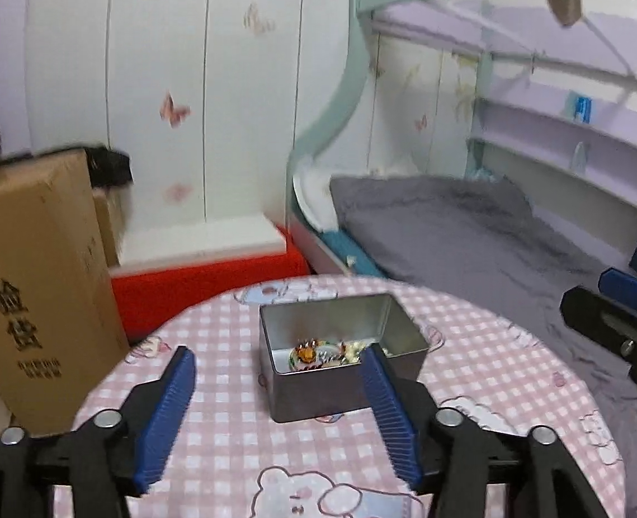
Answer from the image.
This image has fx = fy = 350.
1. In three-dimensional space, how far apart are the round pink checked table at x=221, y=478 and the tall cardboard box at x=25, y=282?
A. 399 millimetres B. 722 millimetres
B.
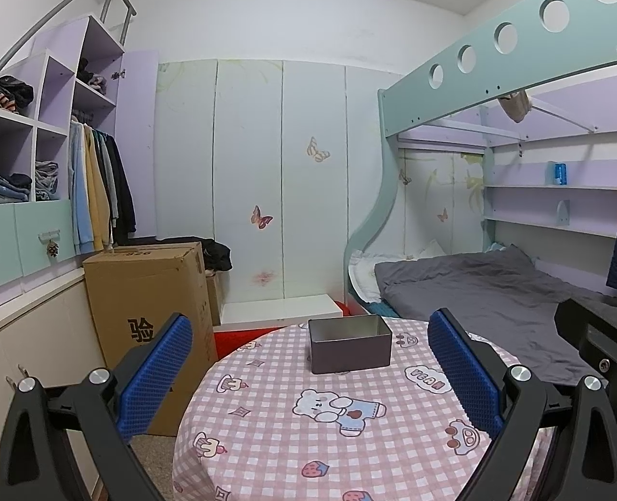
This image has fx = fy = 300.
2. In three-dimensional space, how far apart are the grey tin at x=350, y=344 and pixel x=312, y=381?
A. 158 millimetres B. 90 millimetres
B.
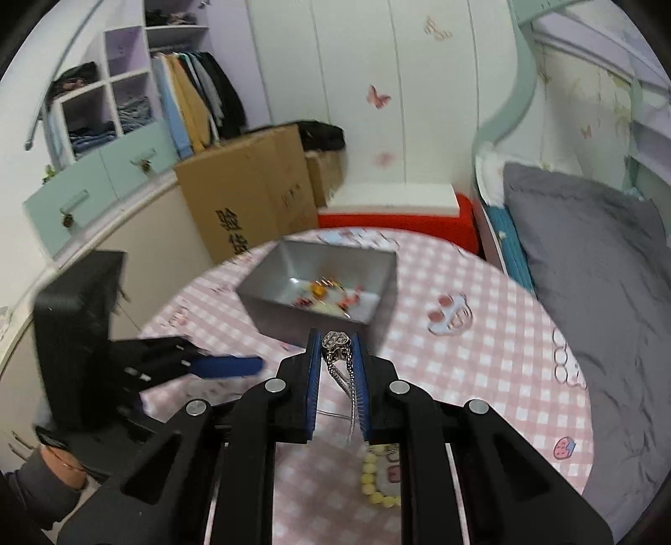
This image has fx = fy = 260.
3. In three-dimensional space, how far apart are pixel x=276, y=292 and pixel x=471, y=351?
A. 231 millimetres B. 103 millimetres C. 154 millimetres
A.
